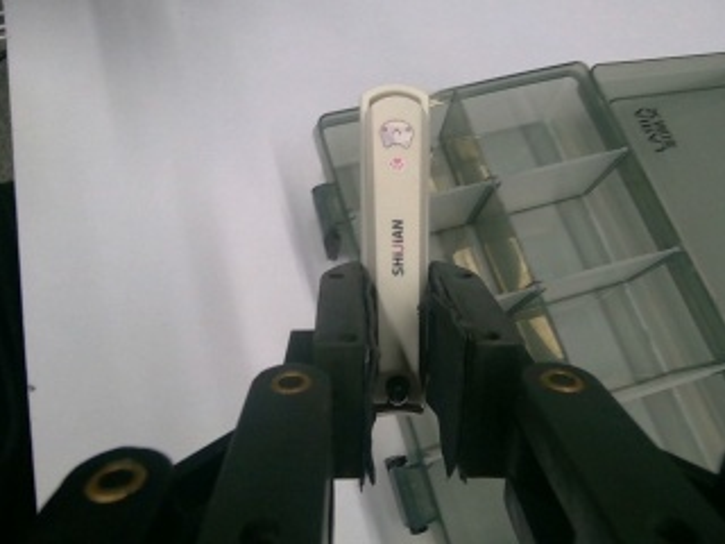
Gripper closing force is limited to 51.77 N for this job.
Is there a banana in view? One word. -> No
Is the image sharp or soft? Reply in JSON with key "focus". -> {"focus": "soft"}
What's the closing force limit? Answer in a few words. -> 51.77 N
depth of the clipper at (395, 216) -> 3.5 in.
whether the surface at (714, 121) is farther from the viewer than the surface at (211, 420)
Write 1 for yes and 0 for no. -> 1
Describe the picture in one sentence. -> A black two-jaw gripper holds a cream nail clipper marked SHIJIAN above a clear grey compartment box on a white surface.
